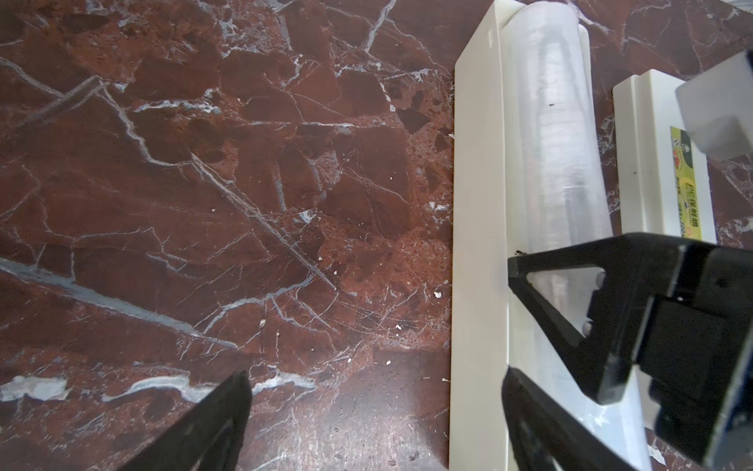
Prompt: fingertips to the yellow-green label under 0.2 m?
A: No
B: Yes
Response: A

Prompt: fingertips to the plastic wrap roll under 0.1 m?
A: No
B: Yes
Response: A

